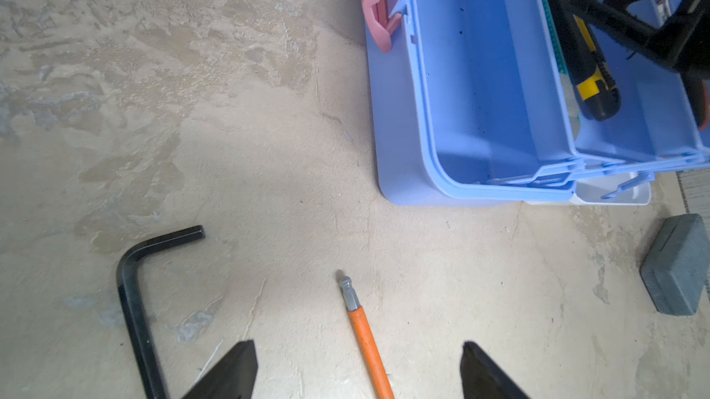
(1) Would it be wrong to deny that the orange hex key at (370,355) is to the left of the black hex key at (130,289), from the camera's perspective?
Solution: No.
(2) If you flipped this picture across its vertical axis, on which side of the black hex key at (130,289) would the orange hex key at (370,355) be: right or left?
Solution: Left.
